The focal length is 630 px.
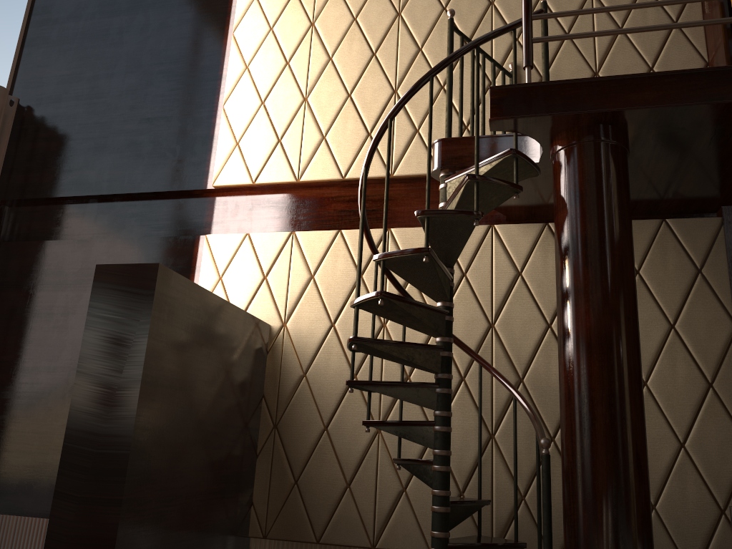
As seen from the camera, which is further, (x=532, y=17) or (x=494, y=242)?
(x=494, y=242)

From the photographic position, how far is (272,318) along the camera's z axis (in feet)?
12.4

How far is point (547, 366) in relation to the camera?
3325 millimetres

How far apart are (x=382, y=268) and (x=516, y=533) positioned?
137cm

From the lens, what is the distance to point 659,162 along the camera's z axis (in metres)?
2.93

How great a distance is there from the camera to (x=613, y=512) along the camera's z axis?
2.22 meters

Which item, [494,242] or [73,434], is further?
[494,242]

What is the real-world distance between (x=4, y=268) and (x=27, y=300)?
33 centimetres

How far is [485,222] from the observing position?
12.3ft

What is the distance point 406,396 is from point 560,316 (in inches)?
30.9

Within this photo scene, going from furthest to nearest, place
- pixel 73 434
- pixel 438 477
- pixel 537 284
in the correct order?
pixel 537 284, pixel 438 477, pixel 73 434

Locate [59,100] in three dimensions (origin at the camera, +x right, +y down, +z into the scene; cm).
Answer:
(-229, -130, 475)

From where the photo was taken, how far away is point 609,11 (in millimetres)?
2729

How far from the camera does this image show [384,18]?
422cm

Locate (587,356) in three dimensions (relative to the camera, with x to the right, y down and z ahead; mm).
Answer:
(839, 309, 2401)

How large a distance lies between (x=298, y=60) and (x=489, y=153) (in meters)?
1.83

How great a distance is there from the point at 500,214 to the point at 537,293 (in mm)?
558

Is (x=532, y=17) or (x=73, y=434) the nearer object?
(x=73, y=434)

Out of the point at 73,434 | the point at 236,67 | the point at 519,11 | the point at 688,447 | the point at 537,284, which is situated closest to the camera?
the point at 73,434

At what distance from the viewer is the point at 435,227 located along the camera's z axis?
9.04 ft

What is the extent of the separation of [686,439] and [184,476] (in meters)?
2.38

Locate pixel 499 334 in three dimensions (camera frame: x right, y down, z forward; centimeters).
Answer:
(72, 33, 344)

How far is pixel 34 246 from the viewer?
14.5 feet
